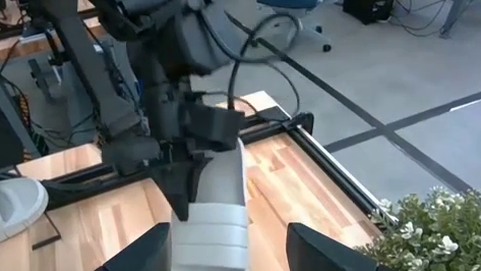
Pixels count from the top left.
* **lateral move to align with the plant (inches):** right: 9
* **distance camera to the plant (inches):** 13
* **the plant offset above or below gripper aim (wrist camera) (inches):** down: 5
